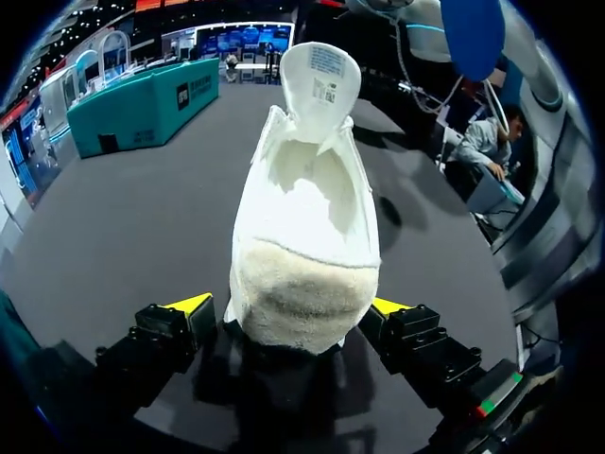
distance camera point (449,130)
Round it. 44 in
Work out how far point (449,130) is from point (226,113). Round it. 66 in
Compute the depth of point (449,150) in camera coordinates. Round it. 48 in
